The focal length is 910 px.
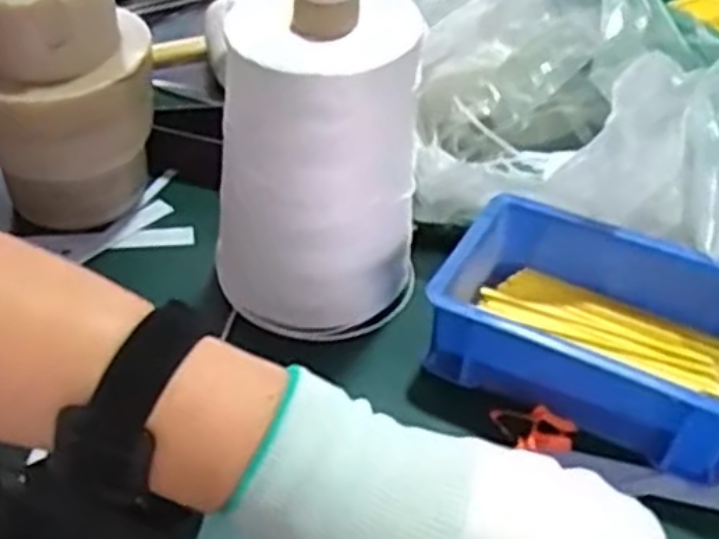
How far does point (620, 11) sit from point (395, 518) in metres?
0.406

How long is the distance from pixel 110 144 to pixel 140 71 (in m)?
0.046

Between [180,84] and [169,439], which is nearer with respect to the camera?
[169,439]

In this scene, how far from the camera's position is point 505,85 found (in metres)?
0.595

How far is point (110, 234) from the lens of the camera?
548mm

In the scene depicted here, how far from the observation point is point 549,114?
61.2 cm

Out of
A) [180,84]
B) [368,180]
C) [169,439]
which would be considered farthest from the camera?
[180,84]

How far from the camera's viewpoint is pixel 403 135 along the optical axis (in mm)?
443

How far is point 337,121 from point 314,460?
0.553 feet

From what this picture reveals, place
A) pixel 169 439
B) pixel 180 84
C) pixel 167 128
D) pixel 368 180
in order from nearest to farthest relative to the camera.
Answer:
pixel 169 439, pixel 368 180, pixel 167 128, pixel 180 84

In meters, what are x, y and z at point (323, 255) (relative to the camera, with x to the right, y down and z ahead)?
(-0.019, -0.007, 0.463)

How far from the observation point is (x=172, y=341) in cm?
31.9

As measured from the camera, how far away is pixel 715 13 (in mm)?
683

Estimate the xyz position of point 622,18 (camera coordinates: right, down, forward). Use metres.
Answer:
(0.153, -0.152, 0.600)

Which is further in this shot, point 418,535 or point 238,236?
point 238,236

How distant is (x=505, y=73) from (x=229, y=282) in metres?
0.226

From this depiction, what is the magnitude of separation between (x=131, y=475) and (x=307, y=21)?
0.220 metres

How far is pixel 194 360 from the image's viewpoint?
0.319 meters

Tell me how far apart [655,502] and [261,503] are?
0.203m

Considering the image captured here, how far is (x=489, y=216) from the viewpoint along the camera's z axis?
0.491 meters

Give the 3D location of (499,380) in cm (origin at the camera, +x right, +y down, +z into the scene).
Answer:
(6.5, 5.4, 46.3)

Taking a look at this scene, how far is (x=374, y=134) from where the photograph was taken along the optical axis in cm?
42.8

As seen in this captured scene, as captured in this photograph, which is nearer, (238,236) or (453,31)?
(238,236)
